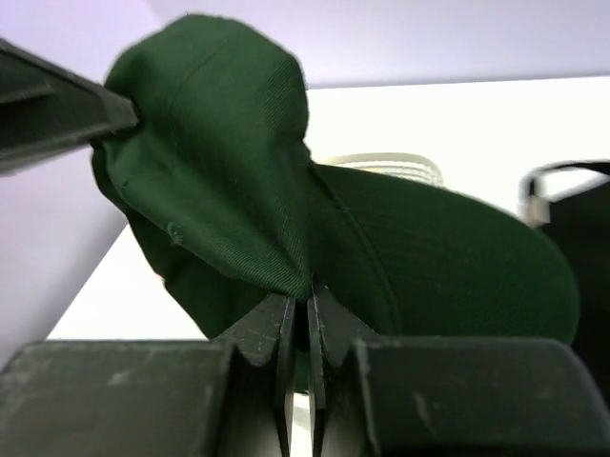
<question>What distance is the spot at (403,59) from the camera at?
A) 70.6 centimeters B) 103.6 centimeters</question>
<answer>A</answer>
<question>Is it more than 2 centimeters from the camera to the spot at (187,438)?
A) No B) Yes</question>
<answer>B</answer>
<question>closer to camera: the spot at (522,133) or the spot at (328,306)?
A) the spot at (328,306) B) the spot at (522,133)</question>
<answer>A</answer>
